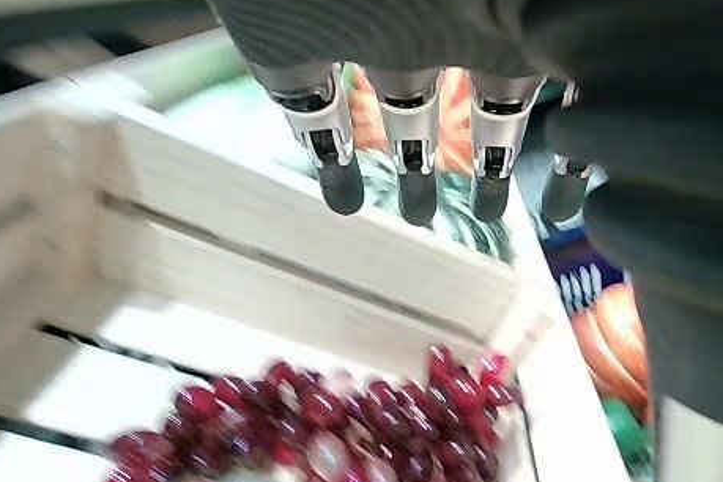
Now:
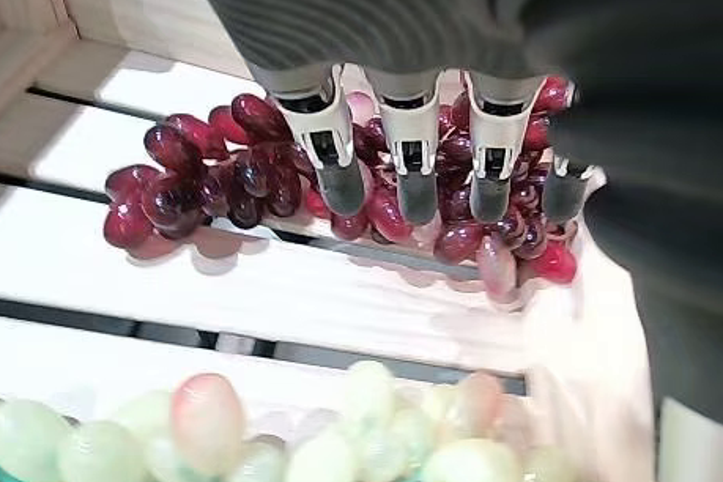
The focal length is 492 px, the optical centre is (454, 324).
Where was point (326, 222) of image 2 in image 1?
[292, 473]
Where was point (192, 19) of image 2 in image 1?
[200, 272]
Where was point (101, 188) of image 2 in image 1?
[91, 432]
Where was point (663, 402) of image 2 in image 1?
on the gripper
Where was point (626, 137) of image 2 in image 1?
on the gripper
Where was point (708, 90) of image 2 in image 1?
on the gripper
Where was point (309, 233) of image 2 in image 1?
out of view
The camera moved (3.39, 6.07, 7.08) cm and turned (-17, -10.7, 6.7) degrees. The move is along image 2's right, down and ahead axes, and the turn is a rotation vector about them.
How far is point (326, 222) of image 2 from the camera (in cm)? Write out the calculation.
Match in image 1: (292, 473)
Lens distortion: small
With the camera's turn undone = (292, 473) rotated by (17, 10.7, -6.7) degrees = (403, 331)
Parallax in y = 331 − 222 = 109 px
Pixels from centre = 331 − 324 = 7 px
Depth = (focal length × move down − pixels from centre × move ahead) ÷ parallax = (492 × 6.07 − 7 × 7.08) ÷ 109 = (2986.44 − 49.56) ÷ 109 = 2936.88 ÷ 109 = 26.9 cm
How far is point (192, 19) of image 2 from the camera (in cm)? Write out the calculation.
Match in image 1: (200, 272)
Lens distortion: small
With the camera's turn undone = (200, 272) rotated by (17, 10.7, -6.7) degrees = (282, 151)
Parallax in y = 151 − 19 = 132 px
Pixels from centre = 151 − 324 = -173 px
Depth = (focal length × move down − pixels from centre × move ahead) ÷ parallax = (492 × 6.07 − (-173) × 7.08) ÷ 132 = (2986.44 − (-1224.84)) ÷ 132 = 4211.28 ÷ 132 = 31.9 cm
